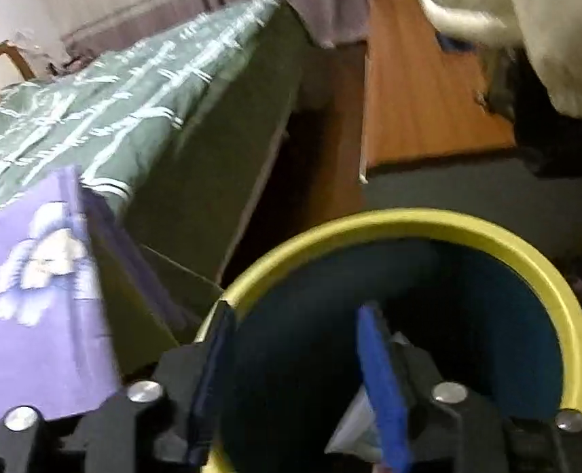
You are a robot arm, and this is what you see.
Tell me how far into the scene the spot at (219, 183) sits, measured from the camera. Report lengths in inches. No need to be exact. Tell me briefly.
Roughly 41 in.
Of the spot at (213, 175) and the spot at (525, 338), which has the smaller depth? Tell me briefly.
The closer one is the spot at (525, 338).
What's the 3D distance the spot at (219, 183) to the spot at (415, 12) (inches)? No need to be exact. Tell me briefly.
Somewhere around 29 in.
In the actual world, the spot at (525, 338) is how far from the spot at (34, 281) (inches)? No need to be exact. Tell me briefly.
The distance is about 14 in.
